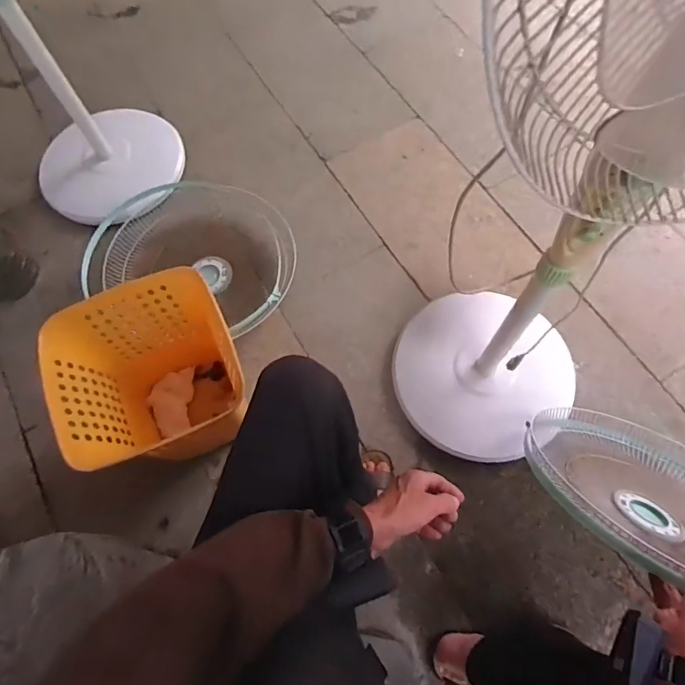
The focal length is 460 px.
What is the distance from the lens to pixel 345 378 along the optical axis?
1.008 meters

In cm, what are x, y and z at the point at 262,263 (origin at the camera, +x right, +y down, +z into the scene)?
(-18.9, -18.8, 109.8)

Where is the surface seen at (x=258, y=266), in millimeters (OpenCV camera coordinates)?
(-201, -181, 1102)

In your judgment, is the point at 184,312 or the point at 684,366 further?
the point at 684,366

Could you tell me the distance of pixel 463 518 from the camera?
882mm

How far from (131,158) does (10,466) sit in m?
0.805

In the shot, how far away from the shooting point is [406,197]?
1204 mm

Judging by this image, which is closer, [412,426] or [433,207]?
[412,426]

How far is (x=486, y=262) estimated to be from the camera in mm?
1106

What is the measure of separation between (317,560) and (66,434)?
18.29 inches

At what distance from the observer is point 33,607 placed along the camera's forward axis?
0.579m

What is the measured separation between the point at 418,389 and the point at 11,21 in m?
1.087

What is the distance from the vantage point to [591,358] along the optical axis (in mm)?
1014

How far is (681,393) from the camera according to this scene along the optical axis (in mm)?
982

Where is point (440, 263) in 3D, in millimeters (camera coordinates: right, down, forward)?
(236, -189, 1095)

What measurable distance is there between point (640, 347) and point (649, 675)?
0.761 metres

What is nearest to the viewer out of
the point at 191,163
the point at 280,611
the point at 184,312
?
the point at 280,611

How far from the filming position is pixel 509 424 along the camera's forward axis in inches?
35.98

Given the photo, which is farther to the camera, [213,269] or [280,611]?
[213,269]

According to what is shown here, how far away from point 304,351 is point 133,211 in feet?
1.816

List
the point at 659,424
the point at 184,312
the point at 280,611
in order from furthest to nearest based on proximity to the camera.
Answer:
the point at 659,424
the point at 184,312
the point at 280,611

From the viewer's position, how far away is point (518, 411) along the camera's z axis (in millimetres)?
920

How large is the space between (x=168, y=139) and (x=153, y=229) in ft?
0.904
